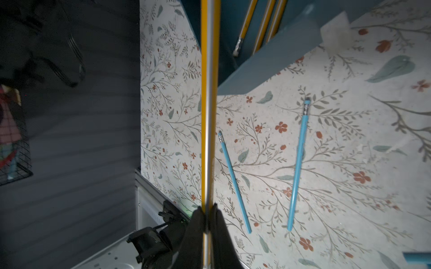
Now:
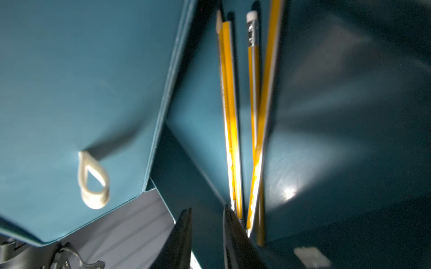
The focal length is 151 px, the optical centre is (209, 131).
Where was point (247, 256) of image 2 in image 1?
on the gripper
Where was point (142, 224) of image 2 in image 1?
[107, 127]
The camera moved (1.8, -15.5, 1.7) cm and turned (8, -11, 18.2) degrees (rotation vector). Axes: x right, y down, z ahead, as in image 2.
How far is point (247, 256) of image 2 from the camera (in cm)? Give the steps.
Same point in image 1: it moves with the camera, so can't triangulate
Depth by eye ≈ 6.3 cm
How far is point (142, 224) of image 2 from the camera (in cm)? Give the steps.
Same point in image 1: (107, 127)
Lens distortion: small, but non-square pixels can throw off triangulation
Depth by eye ≈ 53.1 cm
